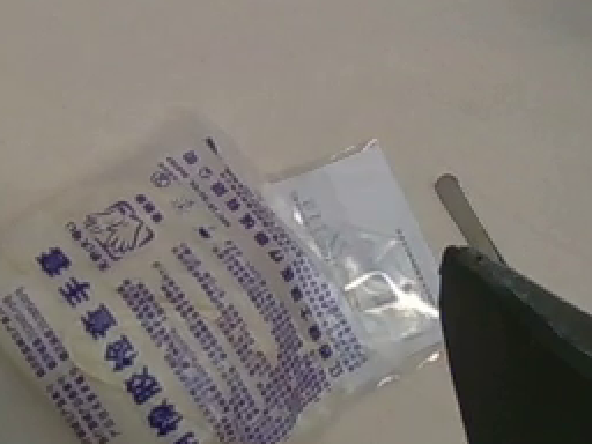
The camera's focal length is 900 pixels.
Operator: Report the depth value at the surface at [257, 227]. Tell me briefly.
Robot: Depth: 0.250 metres.
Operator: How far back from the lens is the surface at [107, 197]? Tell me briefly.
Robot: The surface at [107, 197] sits about 0.236 metres away.
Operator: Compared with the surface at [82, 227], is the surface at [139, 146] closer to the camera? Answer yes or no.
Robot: no
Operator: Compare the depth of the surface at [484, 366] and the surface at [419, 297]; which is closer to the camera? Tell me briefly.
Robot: That's the surface at [484, 366].
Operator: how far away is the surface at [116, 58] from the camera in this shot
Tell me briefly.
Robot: Approximately 0.272 metres.
